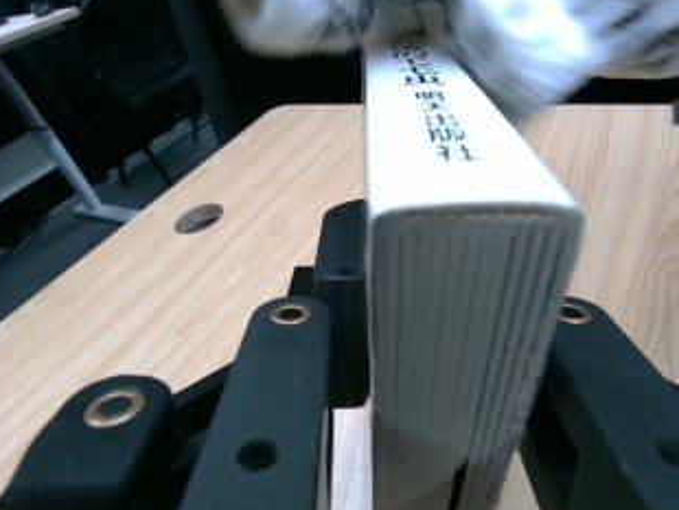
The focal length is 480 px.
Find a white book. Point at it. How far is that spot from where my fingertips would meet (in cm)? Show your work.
Where the fingertips would meet: at (414, 262), depth ~ 11.2 cm
White book: at (474, 213), depth ~ 4.9 cm
Ahead = object depth - fingertip depth = 4.9 - 11.2 = -6.3 cm
Right of the fingertips ~ 0.1 cm
Down from the fingertips ~ -0.6 cm
Straight-line distance = sqrt(ahead**2 + right**2 + down**2) = sqrt((-6.3)**2 + 0.1**2 + (-0.6)**2) = 6.3 cm
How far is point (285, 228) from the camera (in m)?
0.419
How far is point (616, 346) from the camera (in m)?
0.069
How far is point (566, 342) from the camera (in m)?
0.070
